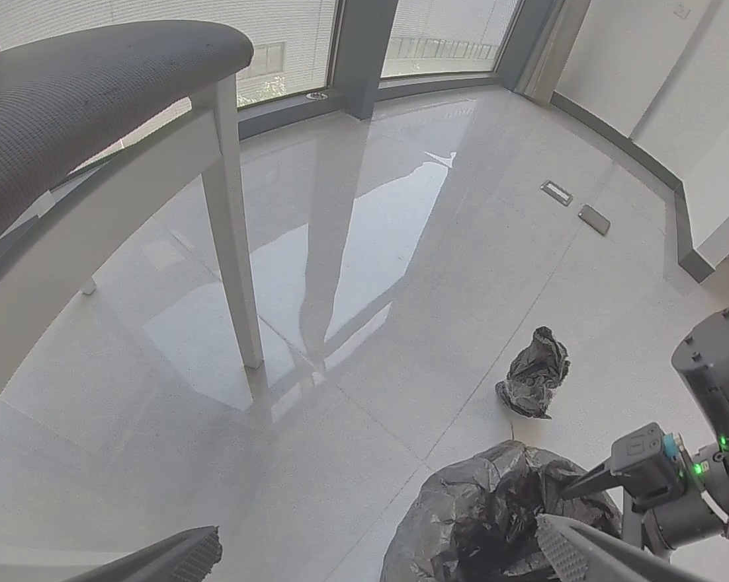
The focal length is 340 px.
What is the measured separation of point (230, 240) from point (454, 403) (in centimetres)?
42.6

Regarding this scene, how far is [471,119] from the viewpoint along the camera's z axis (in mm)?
1436

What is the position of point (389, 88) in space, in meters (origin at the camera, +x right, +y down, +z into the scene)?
(0.098, -0.815, 1.299)

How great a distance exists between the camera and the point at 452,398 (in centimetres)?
54.4

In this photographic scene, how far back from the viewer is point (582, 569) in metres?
0.059

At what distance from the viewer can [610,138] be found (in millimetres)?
1987

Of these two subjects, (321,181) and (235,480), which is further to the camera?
(321,181)

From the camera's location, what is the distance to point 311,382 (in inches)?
20.43

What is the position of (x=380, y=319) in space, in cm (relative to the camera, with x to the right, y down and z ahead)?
(2.8, 5.1, 62.4)

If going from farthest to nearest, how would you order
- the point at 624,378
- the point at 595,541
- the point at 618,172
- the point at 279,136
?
the point at 618,172 > the point at 279,136 > the point at 624,378 > the point at 595,541

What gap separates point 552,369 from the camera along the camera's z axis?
1.521 ft

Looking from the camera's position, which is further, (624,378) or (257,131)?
(257,131)

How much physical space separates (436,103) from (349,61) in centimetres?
55.7

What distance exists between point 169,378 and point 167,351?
0.162 ft

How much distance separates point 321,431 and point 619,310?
85.1 cm

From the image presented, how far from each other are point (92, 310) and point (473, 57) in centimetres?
215.7

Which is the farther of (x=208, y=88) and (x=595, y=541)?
(x=208, y=88)

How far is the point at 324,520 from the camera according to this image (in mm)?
388

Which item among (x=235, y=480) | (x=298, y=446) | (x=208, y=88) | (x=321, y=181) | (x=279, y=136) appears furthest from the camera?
(x=279, y=136)

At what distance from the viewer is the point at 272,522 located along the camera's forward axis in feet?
1.223

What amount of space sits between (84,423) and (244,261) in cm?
36.9

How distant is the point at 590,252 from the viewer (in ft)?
3.132

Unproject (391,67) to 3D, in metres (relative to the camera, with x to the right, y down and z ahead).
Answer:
(0.110, -0.944, 1.337)
